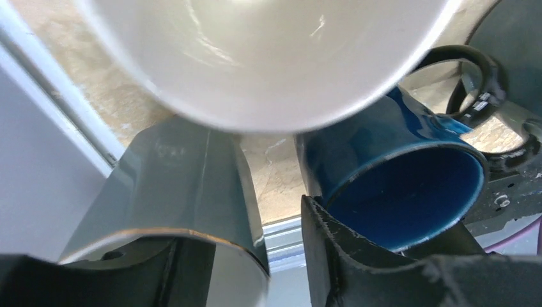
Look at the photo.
1. To avoid crossing, the arm entering from the image's right edge should take which object, the mug at pixel (394,173) or the white cup at pixel (270,87)?
the mug
2. Which of right or left would make the claim 'the mug at pixel (394,173) isn't on the gripper's ___' the truth, judging by the camera view?
left
